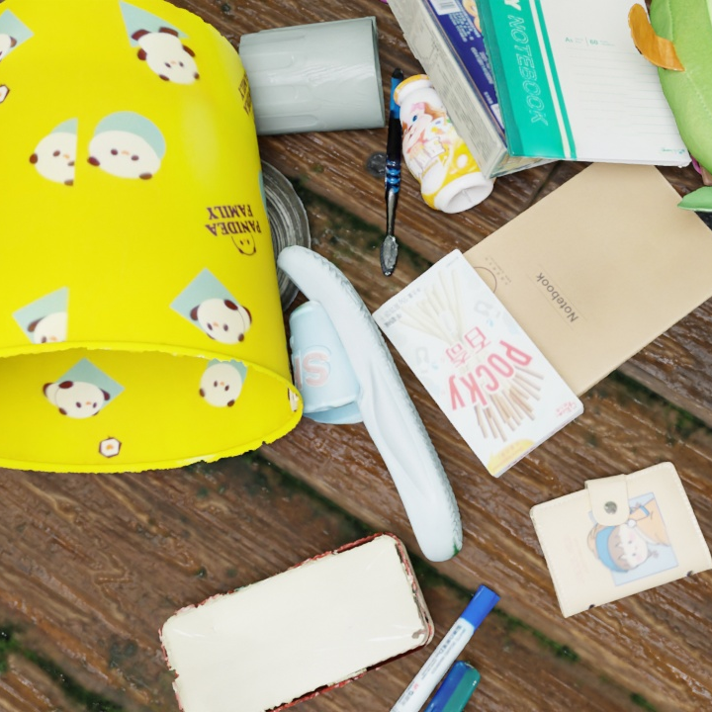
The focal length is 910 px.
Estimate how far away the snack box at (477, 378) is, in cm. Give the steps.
Edge pixels: (414, 280), (541, 444)
Physical size ~ 15.6 cm
Size in the image = sqrt((541 - 414)**2 + (444 - 280)**2) = 207 px
Depth = focal length * physical size / size in the image = 910 * 15.6 / 207 = 68.6 cm
